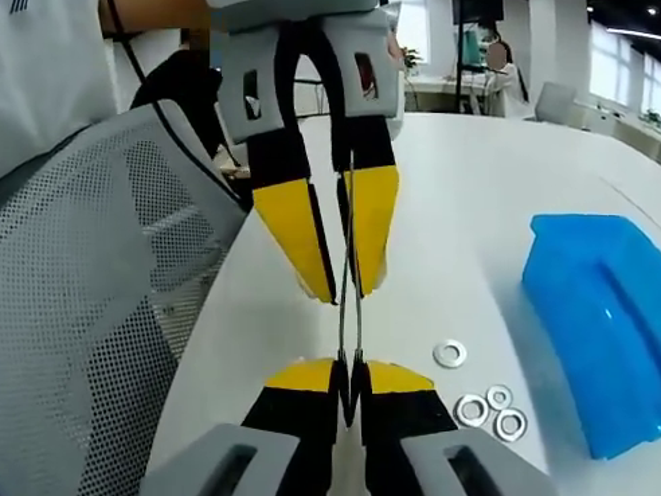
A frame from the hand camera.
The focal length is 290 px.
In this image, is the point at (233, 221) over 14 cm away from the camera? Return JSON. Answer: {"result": true}
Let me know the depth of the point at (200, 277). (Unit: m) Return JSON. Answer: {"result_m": 0.254}
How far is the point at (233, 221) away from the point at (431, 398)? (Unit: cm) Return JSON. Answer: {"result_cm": 27.2}
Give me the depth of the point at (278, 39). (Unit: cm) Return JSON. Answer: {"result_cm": 10.1}
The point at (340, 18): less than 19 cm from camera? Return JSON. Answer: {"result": true}
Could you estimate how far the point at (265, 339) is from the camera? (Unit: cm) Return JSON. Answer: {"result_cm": 17.1}
